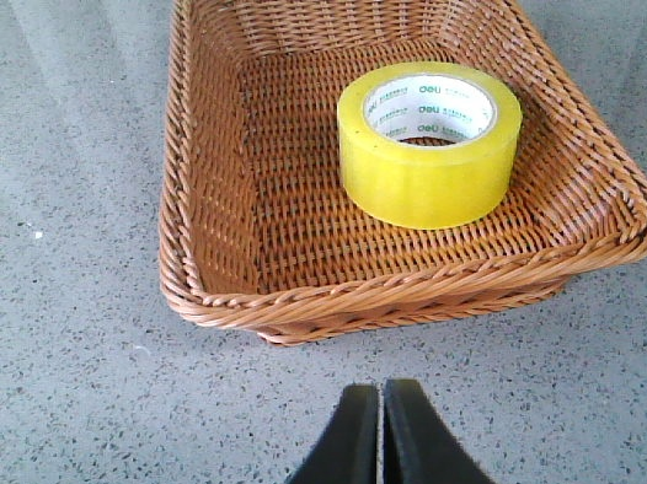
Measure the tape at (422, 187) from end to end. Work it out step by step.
True span: about 10.2 cm
Edge pixels: (340, 144), (516, 144)
Span in pixels = 516 - 340 = 176 px
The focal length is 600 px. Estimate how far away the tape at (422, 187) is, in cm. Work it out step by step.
Distance = focal length * true span / span in pixels = 600 * 10.2 / 176 = 34.8 cm
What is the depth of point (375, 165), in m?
0.34
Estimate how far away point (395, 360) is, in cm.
31.6
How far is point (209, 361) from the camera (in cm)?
31.5
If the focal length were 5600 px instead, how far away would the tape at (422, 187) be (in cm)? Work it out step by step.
Distance = focal length * true span / span in pixels = 5600 * 10.2 / 176 = 324.5 cm
